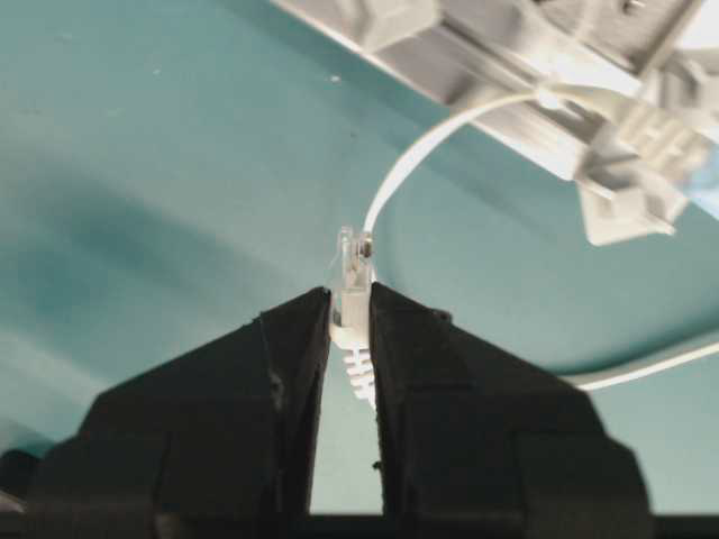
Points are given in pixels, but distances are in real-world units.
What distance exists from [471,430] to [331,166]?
0.150m

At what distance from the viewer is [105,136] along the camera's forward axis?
0.725 ft

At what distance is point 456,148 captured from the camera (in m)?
0.216

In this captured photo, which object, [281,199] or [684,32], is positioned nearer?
[684,32]

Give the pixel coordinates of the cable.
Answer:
(427, 152)

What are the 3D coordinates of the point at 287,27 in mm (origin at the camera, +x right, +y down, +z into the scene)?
(-19, -71, 206)

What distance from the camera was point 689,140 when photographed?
5.96 inches

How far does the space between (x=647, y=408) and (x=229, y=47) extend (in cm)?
17.6

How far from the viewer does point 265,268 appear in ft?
0.766

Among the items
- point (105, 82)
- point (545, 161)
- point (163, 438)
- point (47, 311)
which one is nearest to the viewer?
point (163, 438)

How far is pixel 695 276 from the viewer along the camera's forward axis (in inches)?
8.89

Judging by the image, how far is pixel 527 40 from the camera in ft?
0.572

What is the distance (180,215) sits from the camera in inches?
9.01

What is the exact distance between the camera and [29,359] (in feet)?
0.826

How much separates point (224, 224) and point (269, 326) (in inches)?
4.69

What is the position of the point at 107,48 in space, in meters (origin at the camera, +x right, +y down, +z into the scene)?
(-0.072, -0.067, 0.211)

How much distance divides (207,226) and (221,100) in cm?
4.0

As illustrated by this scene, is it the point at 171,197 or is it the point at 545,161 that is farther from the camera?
the point at 171,197
